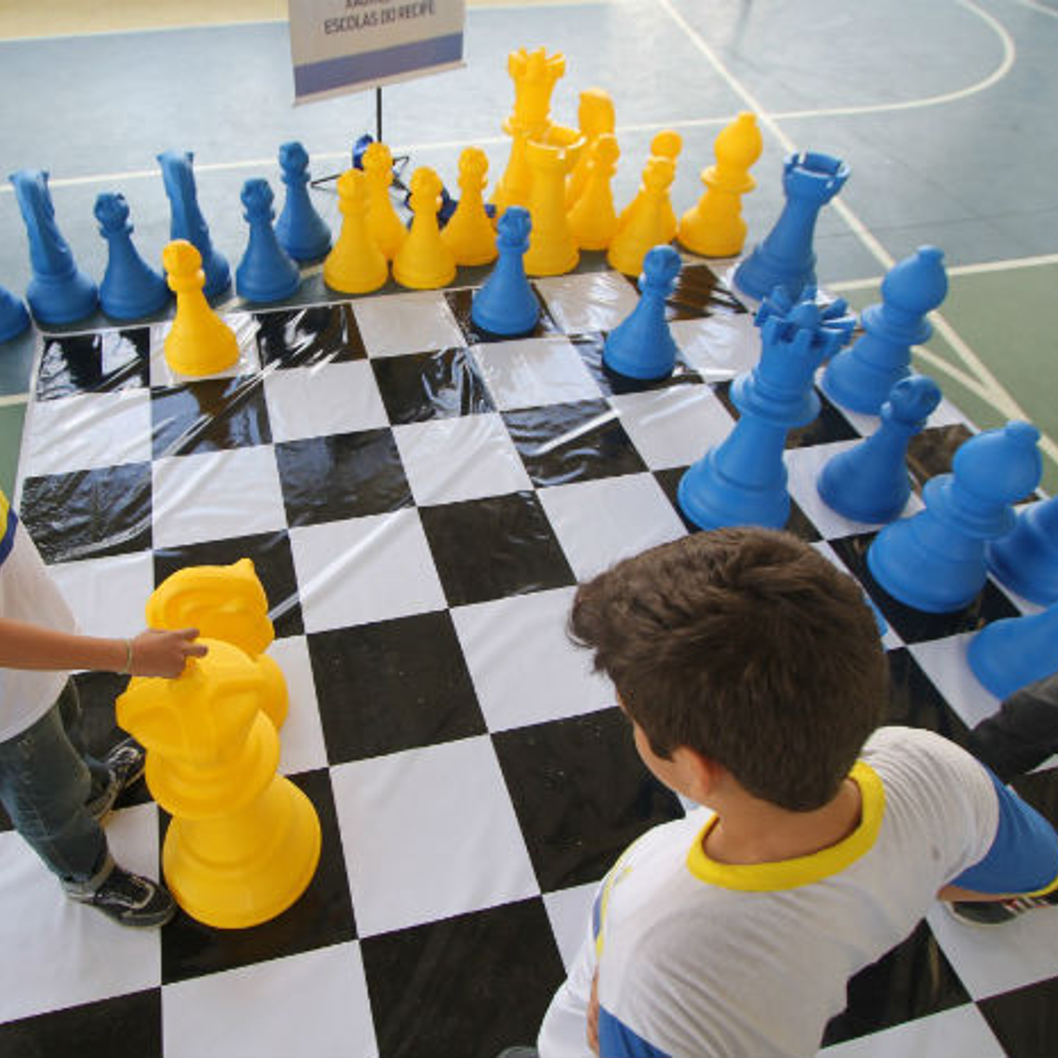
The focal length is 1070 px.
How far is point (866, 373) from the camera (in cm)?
259.0
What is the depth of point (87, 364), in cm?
270.1
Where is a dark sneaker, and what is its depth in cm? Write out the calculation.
Pixel: (130, 900)
Edge pixels: (69, 891), (173, 909)
Size in the image = √((173 - 69)² + (909 - 891)²) = 106 px
Real size ≈ 16.5 cm
Depth = focal length × real size / size in the image = 1070 × 16.5 / 106 = 166.6 cm
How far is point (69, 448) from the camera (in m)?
2.453
